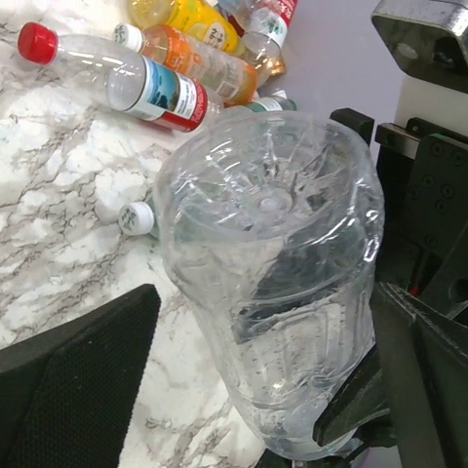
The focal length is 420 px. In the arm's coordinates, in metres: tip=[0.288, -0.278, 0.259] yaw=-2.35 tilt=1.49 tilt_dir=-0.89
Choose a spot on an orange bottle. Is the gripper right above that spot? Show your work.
Orange bottle: at (198, 60)
Where the gripper would land: (263, 291)
Offset right in the image ≈ 0.090 m (measured in the arm's xy plane; from this camera angle, the point appears left of the landing spot)
Offset up in the image ≈ 0.395 m
Image right, in the arm's axes = (cos(yaw), sin(yaw)) = (cos(-2.35), sin(-2.35)) = (-0.703, -0.711)
Image up, in the arm's axes = (-sin(yaw), cos(yaw)) = (0.711, -0.703)
Move = offset right · image right + offset up · image up = 0.090 · (-0.703, -0.711) + 0.395 · (0.711, -0.703) = (0.218, -0.342) m
New position = tip + move = (0.288, -0.278) + (0.218, -0.342) = (0.506, -0.620) m
Distance to move = √(0.218² + (-0.342)²) = 0.406 m
Lined up (within 0.02 m)? 0.406 ≥ 0.02, so no
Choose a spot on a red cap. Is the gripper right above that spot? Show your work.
Red cap: at (37, 38)
Where the gripper would land: (263, 291)
Offset right in the image ≈ -0.062 m
Offset up in the image ≈ 0.268 m
Image right, in the arm's axes = (cos(yaw), sin(yaw)) = (cos(-2.35), sin(-2.35)) = (-0.703, -0.711)
Image up, in the arm's axes = (-sin(yaw), cos(yaw)) = (0.711, -0.703)
Move = offset right · image right + offset up · image up = -0.062 · (-0.703, -0.711) + 0.268 · (0.711, -0.703) = (0.234, -0.144) m
New position = tip + move = (0.288, -0.278) + (0.234, -0.144) = (0.522, -0.422) m
Distance to move = √(0.234² + (-0.144)²) = 0.275 m
Lined up (within 0.02 m)? 0.275 ≥ 0.02, so no
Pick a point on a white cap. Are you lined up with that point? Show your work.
White cap: at (129, 36)
Where the gripper would land: (263, 291)
Offset right in the image ≈ 0.008 m (measured in the arm's xy plane; from this camera angle, the point appears left of the landing spot)
Offset up in the image ≈ 0.358 m
Image right, in the arm's axes = (cos(yaw), sin(yaw)) = (cos(-2.35), sin(-2.35)) = (-0.703, -0.711)
Image up, in the arm's axes = (-sin(yaw), cos(yaw)) = (0.711, -0.703)
Move = offset right · image right + offset up · image up = 0.008 · (-0.703, -0.711) + 0.358 · (0.711, -0.703) = (0.249, -0.257) m
New position = tip + move = (0.288, -0.278) + (0.249, -0.257) = (0.537, -0.535) m
Distance to move = √(0.249² + (-0.257)²) = 0.358 m
Lined up (within 0.02 m)? 0.358 ≥ 0.02, so no
